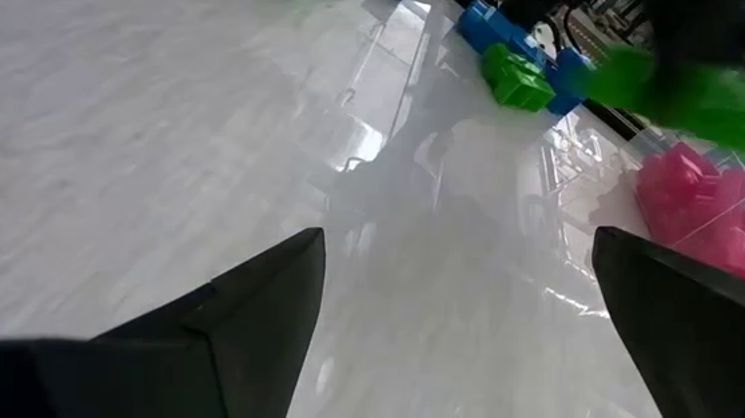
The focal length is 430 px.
camera to the green block at 524,92 distance pls
In millimeters, please.
Approximately 443 mm.
Compute the real length of the green block at 524,92. In millimeters, please.
I'd guess 82 mm.
